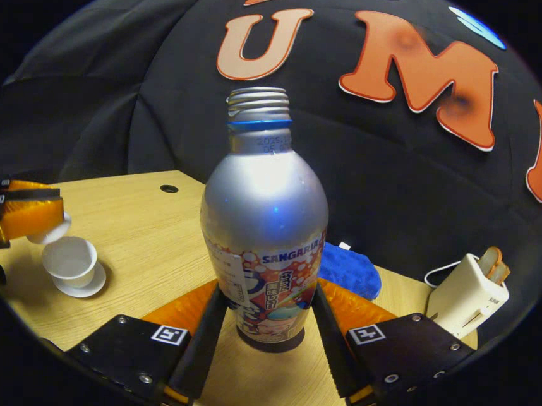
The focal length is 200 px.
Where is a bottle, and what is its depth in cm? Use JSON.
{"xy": [263, 203], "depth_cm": 7.3}
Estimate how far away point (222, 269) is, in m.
0.087
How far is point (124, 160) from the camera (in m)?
0.821
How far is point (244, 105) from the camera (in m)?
0.074
